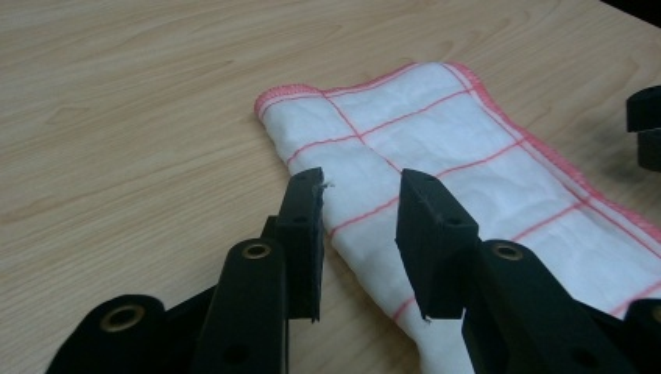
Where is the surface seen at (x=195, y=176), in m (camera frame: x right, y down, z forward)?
(-0.069, -0.005, 0.172)

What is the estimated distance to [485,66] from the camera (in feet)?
0.856

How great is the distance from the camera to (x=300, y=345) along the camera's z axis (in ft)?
0.426

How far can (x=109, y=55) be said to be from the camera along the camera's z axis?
0.738 ft

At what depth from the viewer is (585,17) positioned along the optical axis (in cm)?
33.3

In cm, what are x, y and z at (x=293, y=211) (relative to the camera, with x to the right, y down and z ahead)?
(-0.9, 0.6, 8.0)

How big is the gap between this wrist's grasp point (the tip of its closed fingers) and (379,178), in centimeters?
5.4

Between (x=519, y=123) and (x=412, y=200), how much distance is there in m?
0.174

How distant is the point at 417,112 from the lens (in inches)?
7.81

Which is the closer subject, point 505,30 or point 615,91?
point 615,91

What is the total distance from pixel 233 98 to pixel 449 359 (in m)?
0.180

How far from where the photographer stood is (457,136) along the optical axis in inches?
7.50

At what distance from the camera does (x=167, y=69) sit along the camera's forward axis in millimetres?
222

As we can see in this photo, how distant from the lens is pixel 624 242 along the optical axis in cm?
16.5

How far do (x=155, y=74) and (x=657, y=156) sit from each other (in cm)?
29.2

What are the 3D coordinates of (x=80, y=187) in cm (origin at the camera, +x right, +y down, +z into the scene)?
(-12.1, 0.0, 16.2)

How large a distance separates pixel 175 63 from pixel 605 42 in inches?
14.36

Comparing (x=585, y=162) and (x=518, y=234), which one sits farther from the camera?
(x=585, y=162)

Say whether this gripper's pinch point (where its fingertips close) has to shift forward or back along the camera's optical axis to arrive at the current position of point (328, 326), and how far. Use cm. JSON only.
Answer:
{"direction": "forward", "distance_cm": 2.1}

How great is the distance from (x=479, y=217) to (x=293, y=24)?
0.686 feet

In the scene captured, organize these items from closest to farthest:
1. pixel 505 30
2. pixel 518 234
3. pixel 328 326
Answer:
pixel 328 326 → pixel 518 234 → pixel 505 30

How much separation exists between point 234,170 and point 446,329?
0.125 metres

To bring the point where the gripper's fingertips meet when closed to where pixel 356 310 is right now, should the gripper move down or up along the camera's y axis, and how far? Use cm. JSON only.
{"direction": "down", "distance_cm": 4.4}

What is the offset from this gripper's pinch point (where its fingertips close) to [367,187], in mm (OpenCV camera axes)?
(8, -7, 46)

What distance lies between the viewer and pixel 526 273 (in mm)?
63

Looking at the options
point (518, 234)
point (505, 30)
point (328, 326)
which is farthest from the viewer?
point (505, 30)

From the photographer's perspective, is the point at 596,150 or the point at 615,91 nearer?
the point at 596,150
